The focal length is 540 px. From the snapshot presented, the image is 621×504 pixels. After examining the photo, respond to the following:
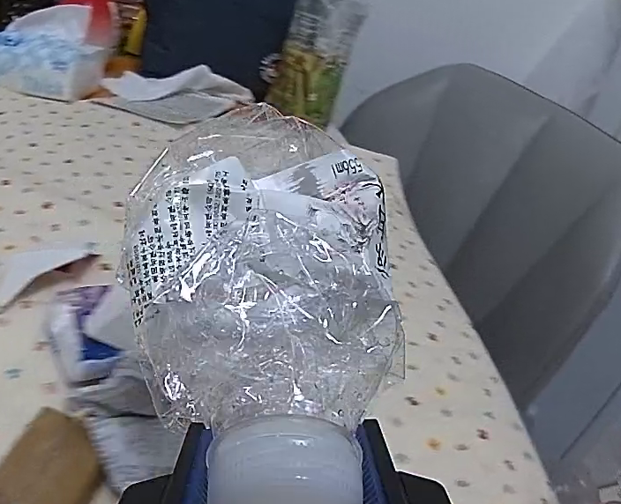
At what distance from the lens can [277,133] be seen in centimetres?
15.0

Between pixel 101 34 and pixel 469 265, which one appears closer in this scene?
pixel 101 34

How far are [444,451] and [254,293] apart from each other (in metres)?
0.192

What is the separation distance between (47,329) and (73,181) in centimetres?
17.6

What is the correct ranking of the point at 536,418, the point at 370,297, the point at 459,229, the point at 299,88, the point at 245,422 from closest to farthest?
the point at 245,422, the point at 370,297, the point at 299,88, the point at 459,229, the point at 536,418

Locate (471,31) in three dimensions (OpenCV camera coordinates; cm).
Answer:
(34.8, -47.9, 106.7)

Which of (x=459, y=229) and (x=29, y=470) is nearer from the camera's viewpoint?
(x=29, y=470)

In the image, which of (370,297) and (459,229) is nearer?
(370,297)

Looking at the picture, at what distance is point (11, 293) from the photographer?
10.12 inches

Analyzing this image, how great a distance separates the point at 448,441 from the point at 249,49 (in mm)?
562

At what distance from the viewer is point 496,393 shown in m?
0.332

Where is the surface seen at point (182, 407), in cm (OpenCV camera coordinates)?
(-3.2, 3.8, 12.8)

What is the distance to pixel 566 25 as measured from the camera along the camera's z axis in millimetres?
1087

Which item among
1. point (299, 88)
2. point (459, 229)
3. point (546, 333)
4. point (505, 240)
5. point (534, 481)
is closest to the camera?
point (534, 481)

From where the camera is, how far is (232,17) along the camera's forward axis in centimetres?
65.1

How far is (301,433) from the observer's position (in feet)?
0.332

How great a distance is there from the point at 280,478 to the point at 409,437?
0.194 meters

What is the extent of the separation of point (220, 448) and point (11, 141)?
16.82 inches

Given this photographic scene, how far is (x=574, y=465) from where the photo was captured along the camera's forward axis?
1084 millimetres

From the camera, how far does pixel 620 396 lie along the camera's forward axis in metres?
1.010

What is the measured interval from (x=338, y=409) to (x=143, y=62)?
66.7 cm

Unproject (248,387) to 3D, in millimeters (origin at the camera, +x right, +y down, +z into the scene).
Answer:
(-14, 31, 121)

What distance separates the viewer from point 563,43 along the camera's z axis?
1.095 m
